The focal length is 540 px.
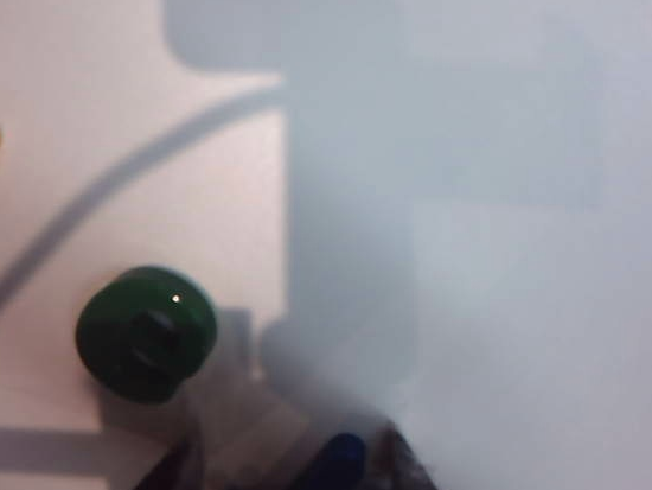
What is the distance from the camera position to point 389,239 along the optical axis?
3.60 inches

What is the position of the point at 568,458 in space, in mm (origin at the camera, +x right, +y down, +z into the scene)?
(46, 40, 102)

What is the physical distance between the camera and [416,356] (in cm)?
9.8

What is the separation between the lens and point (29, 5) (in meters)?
0.085

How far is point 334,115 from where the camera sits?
0.282 feet

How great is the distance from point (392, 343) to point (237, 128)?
46 mm

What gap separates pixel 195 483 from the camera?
9.4 cm

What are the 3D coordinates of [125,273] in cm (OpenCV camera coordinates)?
(-3.6, 0.5, 9.7)

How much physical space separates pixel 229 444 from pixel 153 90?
0.067 m

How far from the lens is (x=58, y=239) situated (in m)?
0.097

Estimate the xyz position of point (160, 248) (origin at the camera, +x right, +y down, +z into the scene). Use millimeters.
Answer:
(-29, 1, 96)

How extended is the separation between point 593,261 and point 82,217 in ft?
0.287

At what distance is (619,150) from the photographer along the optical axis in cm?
8.3

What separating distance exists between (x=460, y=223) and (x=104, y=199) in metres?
0.061

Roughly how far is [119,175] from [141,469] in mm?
60

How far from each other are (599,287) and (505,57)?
0.137 ft

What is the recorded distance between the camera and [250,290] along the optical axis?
0.318 feet

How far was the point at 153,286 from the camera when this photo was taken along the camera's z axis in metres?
0.094
